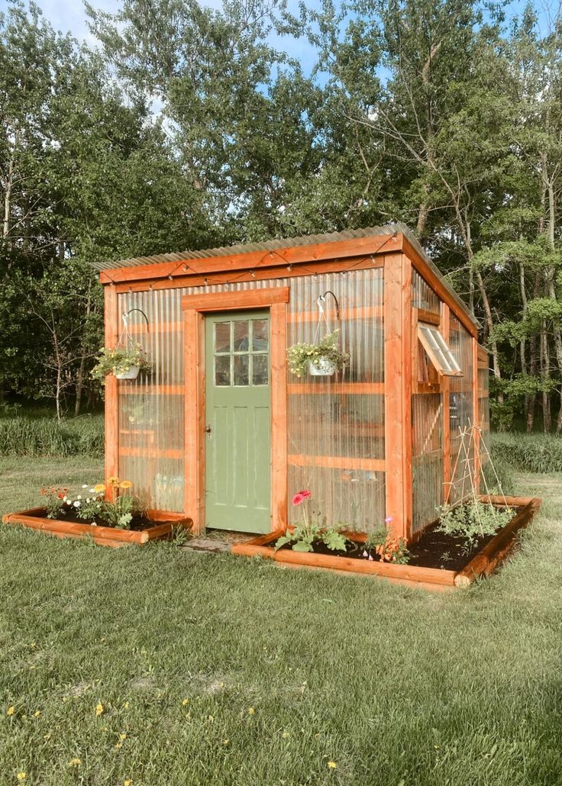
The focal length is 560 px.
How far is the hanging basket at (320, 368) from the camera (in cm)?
440.6
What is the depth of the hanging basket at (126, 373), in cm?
539.1
